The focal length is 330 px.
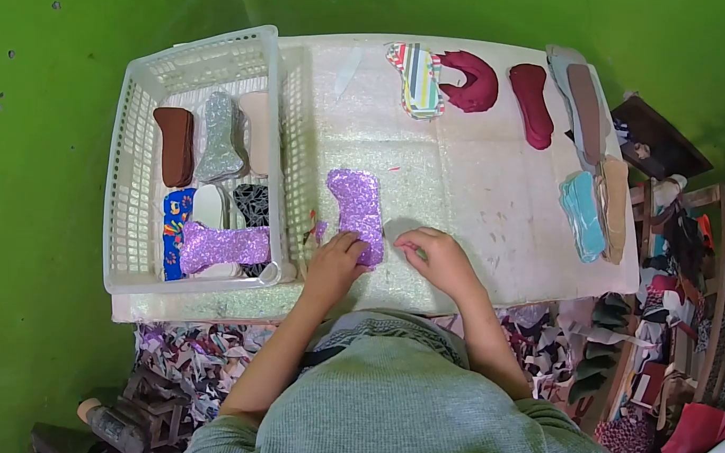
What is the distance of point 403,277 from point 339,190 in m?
0.19

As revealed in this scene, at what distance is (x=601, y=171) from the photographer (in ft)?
1.90

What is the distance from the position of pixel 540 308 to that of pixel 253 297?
1.08 m

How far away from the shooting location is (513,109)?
61.9 centimetres

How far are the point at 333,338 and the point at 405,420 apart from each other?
0.763ft

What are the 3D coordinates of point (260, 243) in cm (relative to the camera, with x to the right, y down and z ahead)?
(-16.9, 2.9, 52.3)

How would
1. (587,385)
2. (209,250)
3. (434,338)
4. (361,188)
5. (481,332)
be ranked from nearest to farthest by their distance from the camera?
1. (481,332)
2. (434,338)
3. (209,250)
4. (361,188)
5. (587,385)

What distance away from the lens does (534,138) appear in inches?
23.18

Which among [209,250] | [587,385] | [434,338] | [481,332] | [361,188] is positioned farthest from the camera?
[587,385]

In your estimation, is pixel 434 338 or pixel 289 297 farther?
pixel 289 297

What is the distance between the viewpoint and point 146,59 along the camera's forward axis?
45.7 centimetres

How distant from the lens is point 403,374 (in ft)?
0.86

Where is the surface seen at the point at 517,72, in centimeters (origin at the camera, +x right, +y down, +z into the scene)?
(34.3, -34.3, 60.7)

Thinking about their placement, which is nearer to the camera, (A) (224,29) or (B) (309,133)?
(B) (309,133)

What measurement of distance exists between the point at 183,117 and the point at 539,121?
713 mm

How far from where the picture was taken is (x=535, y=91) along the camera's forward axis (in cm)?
59.2

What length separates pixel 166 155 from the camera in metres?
0.52

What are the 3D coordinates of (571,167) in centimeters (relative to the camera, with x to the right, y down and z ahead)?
(46.3, -13.1, 60.8)

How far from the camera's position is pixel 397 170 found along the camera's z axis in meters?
0.59

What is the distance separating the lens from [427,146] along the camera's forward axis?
60.3 centimetres

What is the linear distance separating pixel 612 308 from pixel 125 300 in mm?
1577

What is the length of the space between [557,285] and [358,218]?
0.42 meters

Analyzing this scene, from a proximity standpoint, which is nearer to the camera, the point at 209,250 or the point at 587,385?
the point at 209,250
